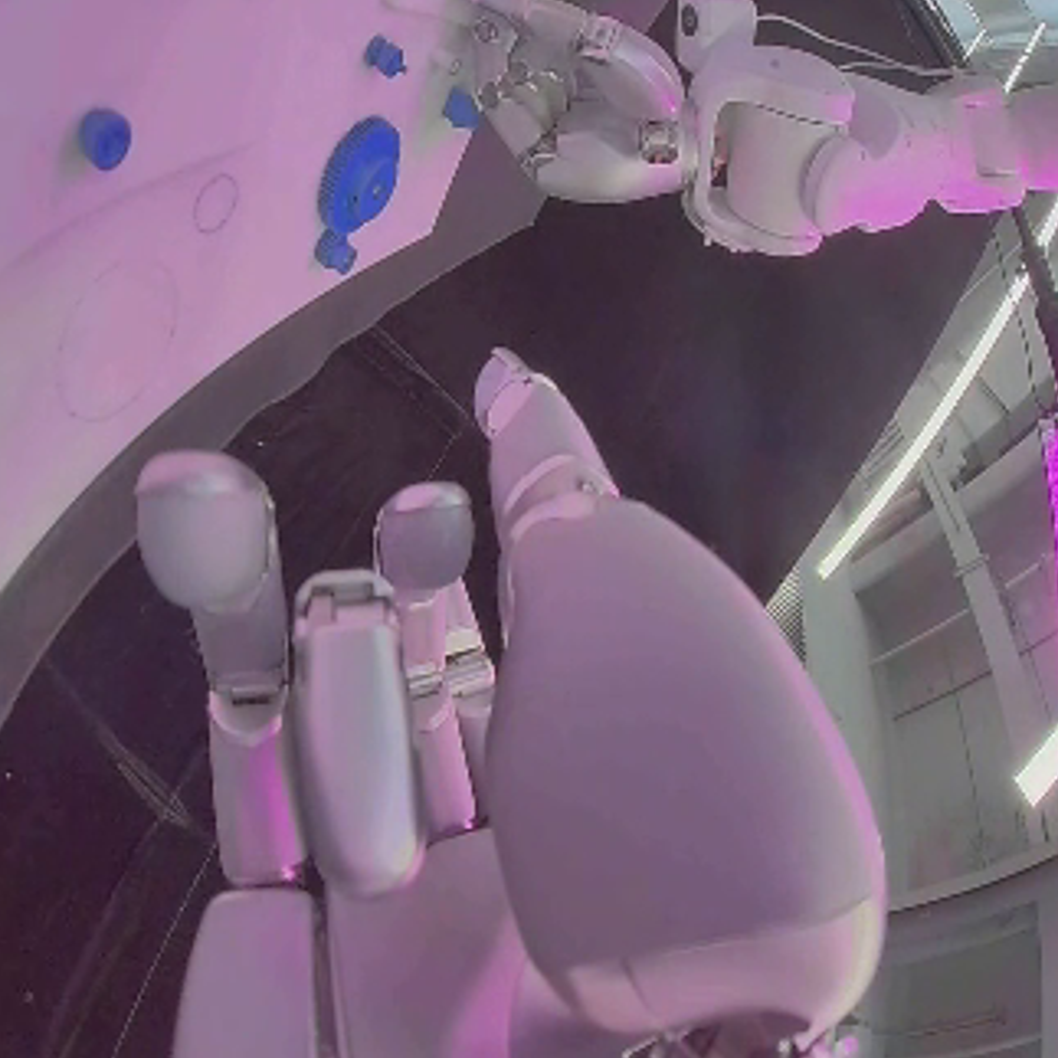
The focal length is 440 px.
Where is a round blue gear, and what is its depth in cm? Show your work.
Location: (358, 175)
Opposite edges: (337, 235), (383, 119)
Size in the image = sqrt((383 - 337)^2 + (235 - 119)^2) = 125 px
Physical size: about 6.0 cm
Distance = focal length * physical size / size in the image = 440 * 6.0 / 125 = 21.1 cm
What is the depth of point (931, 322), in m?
0.96
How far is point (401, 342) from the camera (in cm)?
77.5
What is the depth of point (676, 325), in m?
1.01
